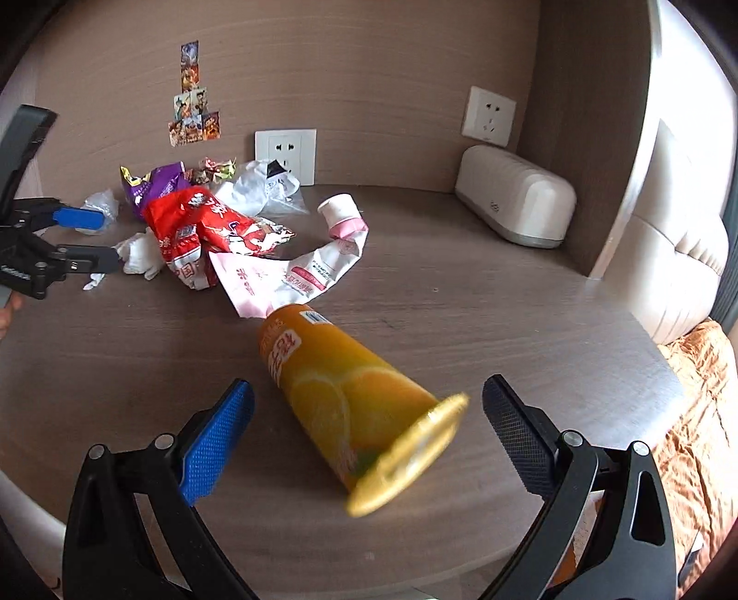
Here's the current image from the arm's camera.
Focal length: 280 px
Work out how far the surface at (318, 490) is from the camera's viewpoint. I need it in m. 0.100 metres
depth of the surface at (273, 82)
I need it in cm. 27.7 centimetres
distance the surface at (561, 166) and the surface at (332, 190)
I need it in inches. 12.9 inches
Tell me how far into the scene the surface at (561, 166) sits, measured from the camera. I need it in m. 0.293 metres
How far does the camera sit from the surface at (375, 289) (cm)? 21.0 centimetres
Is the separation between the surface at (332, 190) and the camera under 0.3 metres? no
